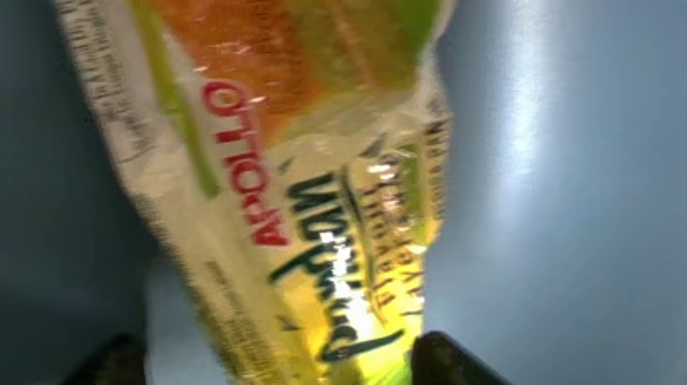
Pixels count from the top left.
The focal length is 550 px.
Say someone nudges the dark blue plate at 605,118 straight away from the middle of the picture. Would it slide right or left?
right
If the image is split into two equal columns numbered 0 and 1 from the right, which holds the dark blue plate at 605,118, column 0 or column 1?
column 0
